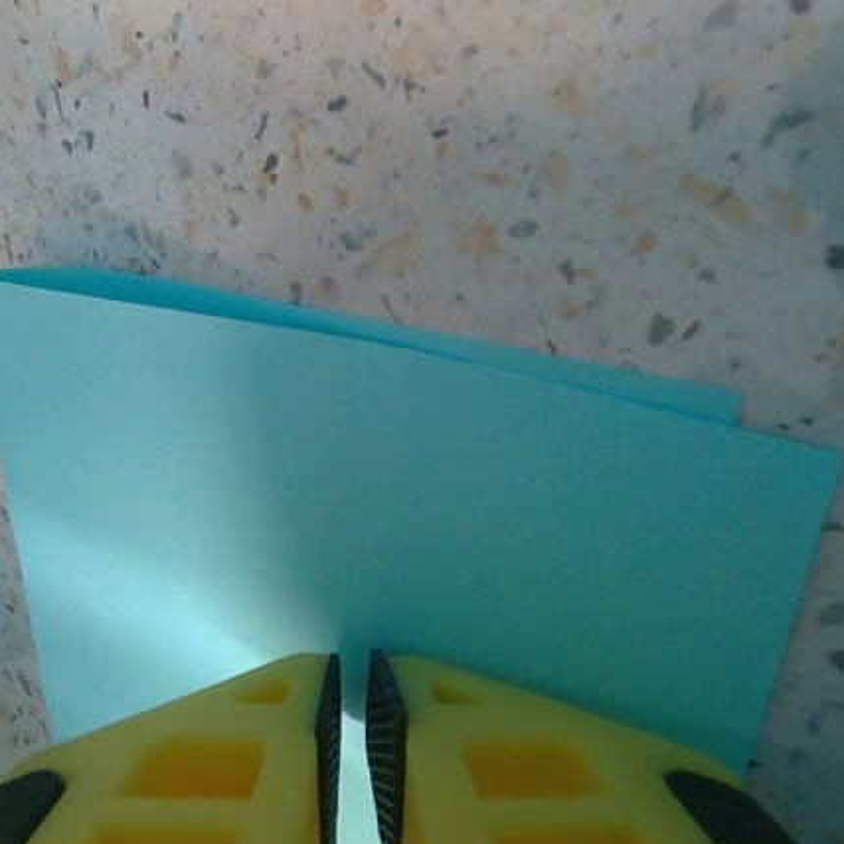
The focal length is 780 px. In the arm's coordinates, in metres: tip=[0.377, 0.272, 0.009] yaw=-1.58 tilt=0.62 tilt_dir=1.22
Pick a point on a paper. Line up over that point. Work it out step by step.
Paper: pixel (242, 493)
Going straight down, the gripper lands at: (360, 690)
Error right in the picture: about -0.016 m
Error up in the picture: about 0.023 m
Picture right, in the arm's axes = (cos(yaw), sin(yaw)) = (cos(-1.58), sin(-1.58)) = (-0.009, -1.000)
Picture up, in the arm's axes = (-sin(yaw), cos(yaw)) = (1.000, -0.009)
Move = error right * picture right + error up * picture up = -0.016 * (-0.009, -1.000) + 0.023 * (1.000, -0.009) = (0.023, 0.016) m
New position = tip + move = (0.377, 0.272) + (0.023, 0.016) = (0.400, 0.288) m
Length of the move = sqrt(0.023^2 + 0.016^2) = 0.028 m
Already lined up (within 0.02 m)? 0.028 >= 0.02, so no
